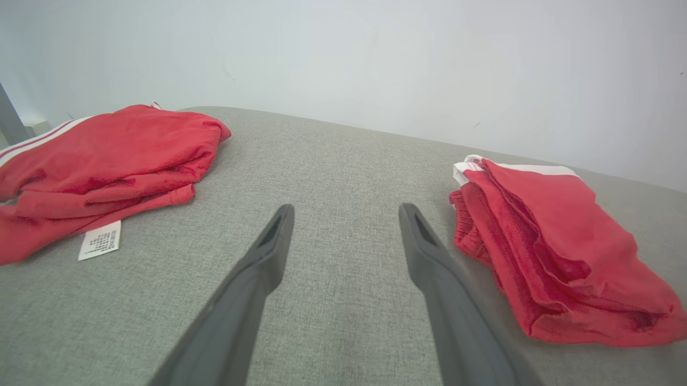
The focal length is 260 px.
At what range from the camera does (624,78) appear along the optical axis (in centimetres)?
52.2

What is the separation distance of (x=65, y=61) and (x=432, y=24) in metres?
0.884

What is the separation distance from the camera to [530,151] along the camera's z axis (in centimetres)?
63.0

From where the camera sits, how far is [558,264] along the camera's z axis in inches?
6.78

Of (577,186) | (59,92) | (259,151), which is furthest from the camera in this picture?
(59,92)

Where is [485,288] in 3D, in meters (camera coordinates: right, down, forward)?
(0.114, 0.067, 0.209)

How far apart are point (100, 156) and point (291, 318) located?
9.09 inches

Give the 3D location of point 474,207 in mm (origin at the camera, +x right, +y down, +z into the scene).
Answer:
(112, 1, 223)

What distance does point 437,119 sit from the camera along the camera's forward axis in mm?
611

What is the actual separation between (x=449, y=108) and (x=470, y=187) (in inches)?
17.20

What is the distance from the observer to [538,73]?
538mm

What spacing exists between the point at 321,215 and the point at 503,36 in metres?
0.558

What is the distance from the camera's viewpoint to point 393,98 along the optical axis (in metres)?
0.594

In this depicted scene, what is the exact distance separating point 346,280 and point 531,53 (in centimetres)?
62.5

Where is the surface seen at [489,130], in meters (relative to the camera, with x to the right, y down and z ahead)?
(0.345, -0.181, 0.614)

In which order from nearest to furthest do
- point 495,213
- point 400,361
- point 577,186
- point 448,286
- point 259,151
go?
point 448,286 < point 400,361 < point 495,213 < point 577,186 < point 259,151

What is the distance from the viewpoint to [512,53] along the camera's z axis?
523 mm

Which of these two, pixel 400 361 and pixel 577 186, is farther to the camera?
pixel 577 186

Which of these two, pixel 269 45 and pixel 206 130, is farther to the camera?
pixel 269 45

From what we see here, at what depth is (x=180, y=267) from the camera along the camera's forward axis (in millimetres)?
190

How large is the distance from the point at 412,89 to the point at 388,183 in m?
0.381

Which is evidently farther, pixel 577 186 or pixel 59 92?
pixel 59 92

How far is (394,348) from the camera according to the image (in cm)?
16.9
